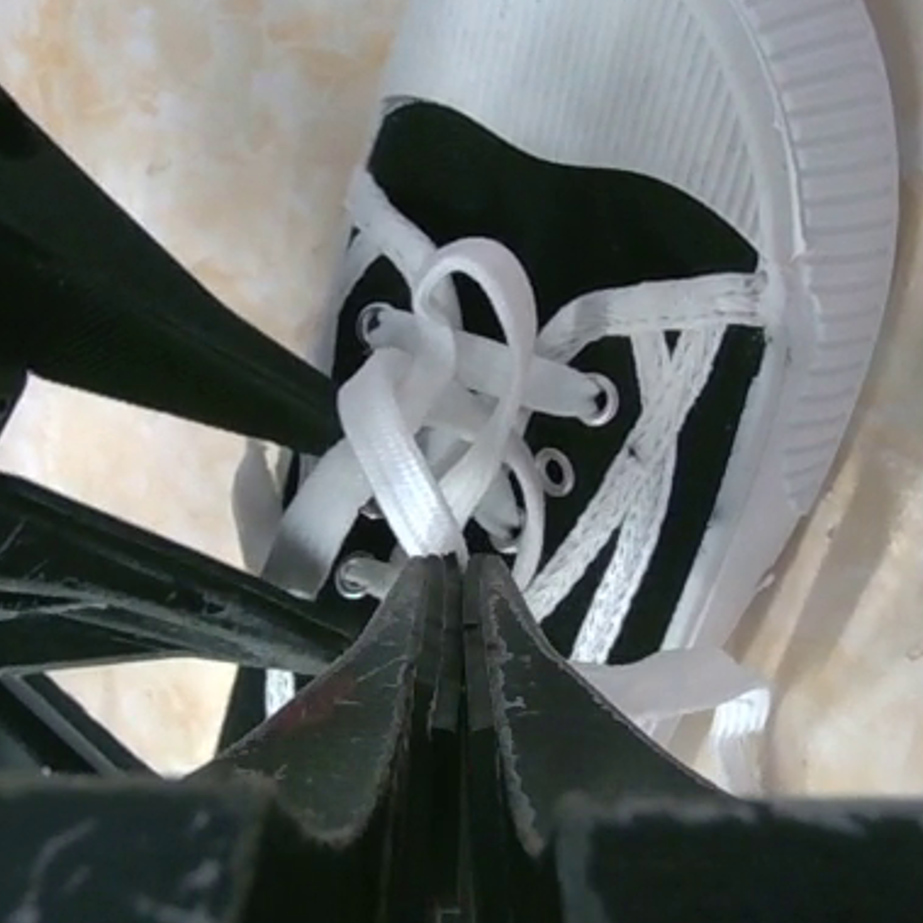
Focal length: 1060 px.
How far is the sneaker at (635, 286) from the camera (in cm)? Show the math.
Physical size ≈ 9.5 cm
Edges: (350, 188), (868, 367)
Apparent size = √((868 − 350)² + (367 − 188)²) = 548 px
Depth = focal length × physical size ÷ apparent size = 1060 × 9.5 ÷ 548 = 18.4 cm
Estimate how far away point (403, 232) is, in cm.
18.3
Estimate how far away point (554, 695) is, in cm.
9.3
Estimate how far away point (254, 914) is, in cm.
3.6
